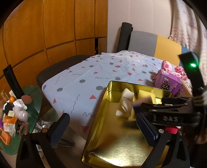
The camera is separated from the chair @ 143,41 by 31 inches.
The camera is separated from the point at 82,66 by 20 inches.
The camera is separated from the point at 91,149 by 6 inches.
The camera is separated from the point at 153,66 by 21 inches.
